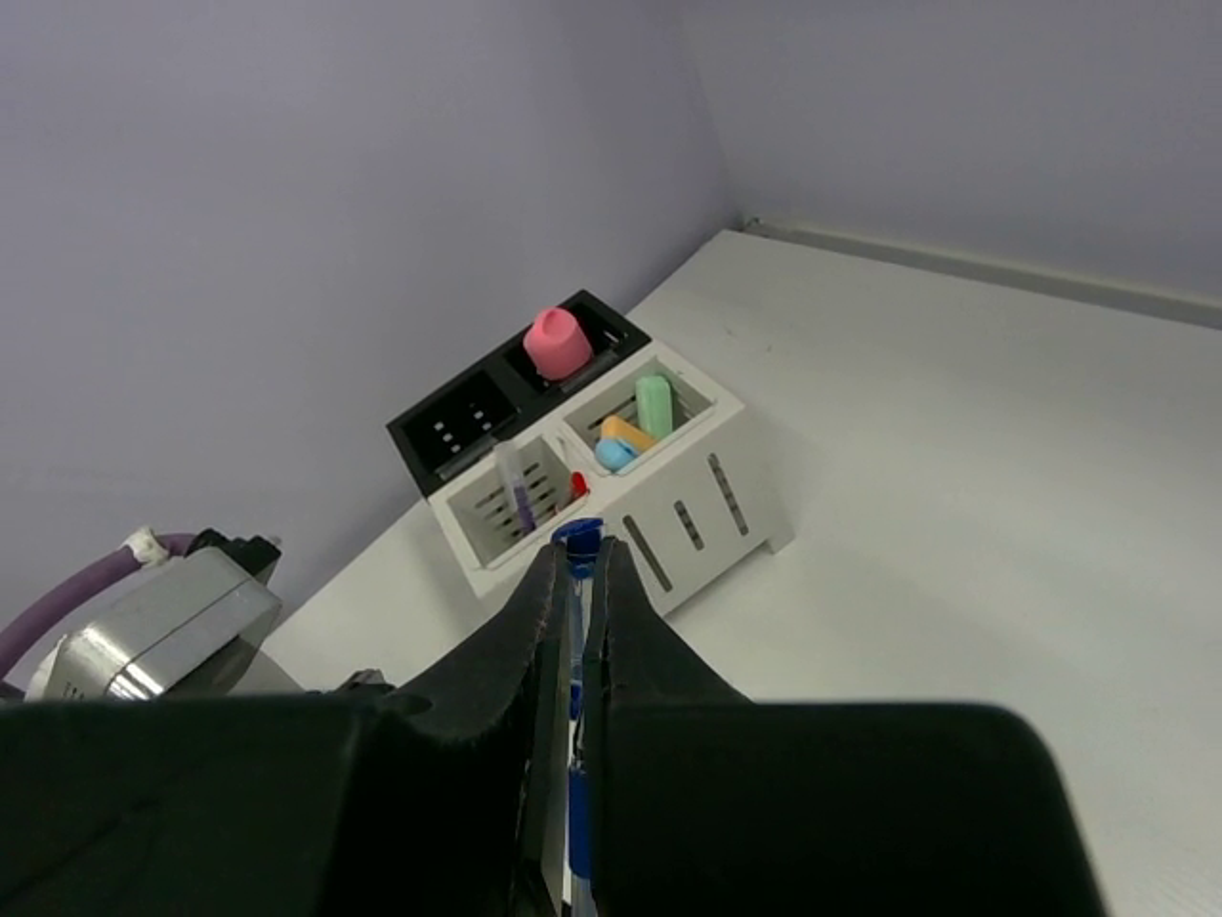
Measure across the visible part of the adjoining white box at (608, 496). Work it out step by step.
Real span ≈ 14.7 cm
Opposite edges: (553, 413), (679, 602)
Span in pixels = √((679 − 553)² + (602 − 413)²) = 227 px
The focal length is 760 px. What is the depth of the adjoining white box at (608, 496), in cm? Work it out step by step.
Depth = focal length × real span ÷ span in pixels = 760 × 14.7 ÷ 227 = 49.2 cm
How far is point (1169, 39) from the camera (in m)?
0.451
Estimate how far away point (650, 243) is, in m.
0.798
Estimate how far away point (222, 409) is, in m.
0.595
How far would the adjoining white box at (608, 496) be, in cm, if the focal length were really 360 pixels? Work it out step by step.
Depth = focal length × real span ÷ span in pixels = 360 × 14.7 ÷ 227 = 23.3 cm
